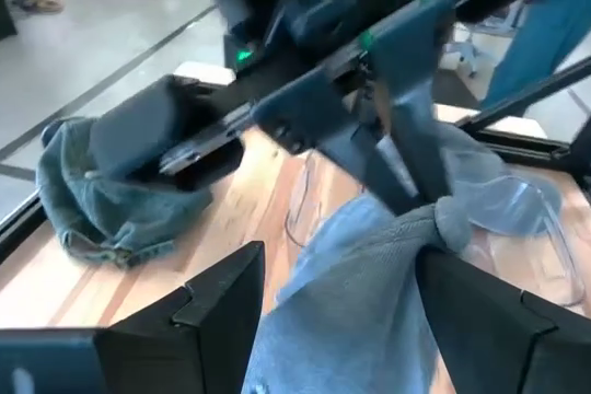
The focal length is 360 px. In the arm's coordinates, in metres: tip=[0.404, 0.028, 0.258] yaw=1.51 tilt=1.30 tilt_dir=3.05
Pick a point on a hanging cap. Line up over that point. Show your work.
Hanging cap: at (370, 286)
Where the gripper would land: (348, 269)
Error right in the picture: about 0.007 m
Error up in the picture: about -0.004 m
Picture right, in the arm's axes = (cos(yaw), sin(yaw)) = (cos(1.51), sin(1.51)) = (0.061, 0.998)
Picture up, in the arm's axes = (-sin(yaw), cos(yaw)) = (-0.998, 0.061)
Move = error right * picture right + error up * picture up = 0.007 * (0.061, 0.998) + (-0.004) * (-0.998, 0.061) = (0.004, 0.007) m
Target = tip + move = (0.404, 0.028) + (0.004, 0.007) = (0.408, 0.035) m
Length of the move = sqrt(0.004^2 + 0.007^2) = 0.008 m
Already lined up (within 0.02 m)? 0.008 < 0.02, so yes
